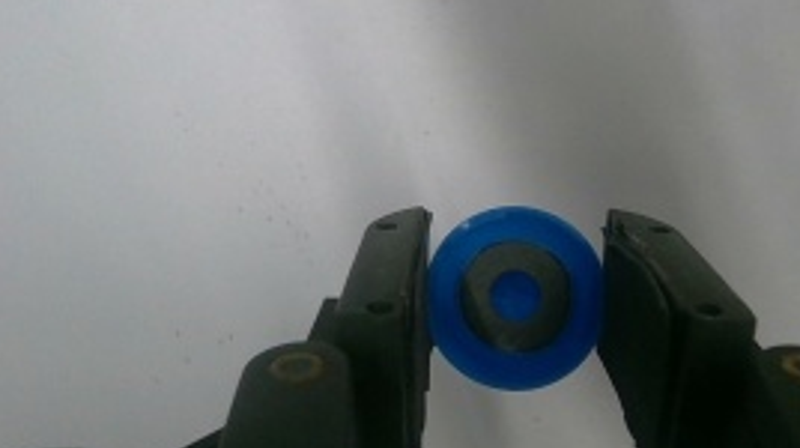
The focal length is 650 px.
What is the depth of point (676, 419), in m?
0.079
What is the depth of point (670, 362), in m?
0.079
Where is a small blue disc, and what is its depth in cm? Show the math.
Position in the image: (502, 368)
Edge pixels: (514, 207), (514, 389)
Span in the image = 389 - 207 = 182 px
Actual span: about 2.9 cm
Depth = focal length * actual span / span in the image = 650 * 2.9 / 182 = 10.4 cm
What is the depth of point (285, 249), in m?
0.145
